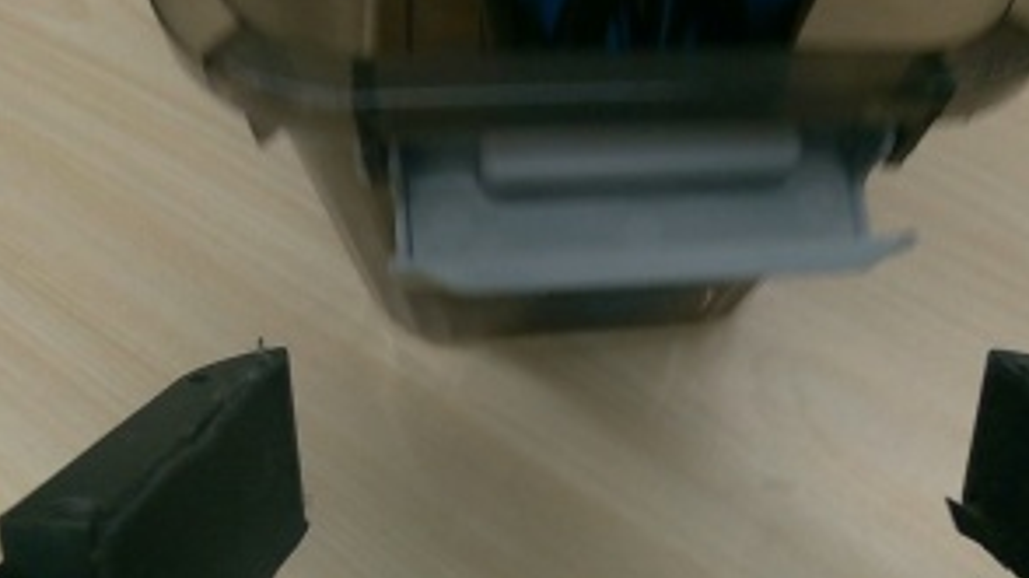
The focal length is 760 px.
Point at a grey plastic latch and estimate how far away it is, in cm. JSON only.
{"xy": [537, 211], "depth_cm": 14.0}
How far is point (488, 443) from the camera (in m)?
0.225
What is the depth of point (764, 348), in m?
0.247
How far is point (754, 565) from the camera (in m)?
0.216
